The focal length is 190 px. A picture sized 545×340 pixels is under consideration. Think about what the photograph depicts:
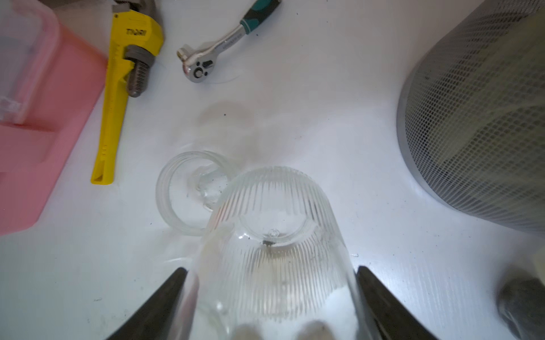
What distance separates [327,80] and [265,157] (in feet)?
0.392

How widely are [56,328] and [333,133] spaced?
1.527 ft

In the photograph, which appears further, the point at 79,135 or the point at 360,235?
the point at 79,135

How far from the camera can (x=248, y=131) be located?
24.5cm

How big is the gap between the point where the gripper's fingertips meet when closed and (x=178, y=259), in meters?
0.214

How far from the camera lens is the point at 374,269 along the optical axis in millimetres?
236

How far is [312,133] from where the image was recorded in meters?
0.240

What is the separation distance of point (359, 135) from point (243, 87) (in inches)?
6.20

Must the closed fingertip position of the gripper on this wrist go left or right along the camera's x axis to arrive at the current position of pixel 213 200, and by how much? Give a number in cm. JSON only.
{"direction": "left", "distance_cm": 7.7}

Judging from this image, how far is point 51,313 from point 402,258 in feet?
1.602

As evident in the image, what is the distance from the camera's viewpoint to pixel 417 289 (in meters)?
0.232

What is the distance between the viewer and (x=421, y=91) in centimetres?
20.3

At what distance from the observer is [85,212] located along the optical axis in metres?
0.270

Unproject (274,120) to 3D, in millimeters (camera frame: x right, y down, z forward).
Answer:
(2, -59, 243)

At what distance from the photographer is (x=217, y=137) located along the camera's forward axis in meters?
0.248

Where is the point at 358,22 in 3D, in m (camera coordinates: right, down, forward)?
(0.108, -0.173, 0.238)

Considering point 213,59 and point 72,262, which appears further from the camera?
point 72,262

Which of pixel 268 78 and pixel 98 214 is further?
pixel 98 214

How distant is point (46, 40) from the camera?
0.188 metres

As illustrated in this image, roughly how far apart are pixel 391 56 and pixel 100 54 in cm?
36.4

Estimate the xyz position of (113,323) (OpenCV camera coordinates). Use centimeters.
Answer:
(-22.1, 20.1, 26.5)

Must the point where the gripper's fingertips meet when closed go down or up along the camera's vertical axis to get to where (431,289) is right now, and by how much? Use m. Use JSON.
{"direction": "down", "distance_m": 0.087}

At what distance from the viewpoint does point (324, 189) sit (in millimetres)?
239

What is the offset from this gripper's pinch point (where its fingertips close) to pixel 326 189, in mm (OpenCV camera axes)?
(68, -28, 144)

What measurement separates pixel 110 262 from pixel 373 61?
433 millimetres
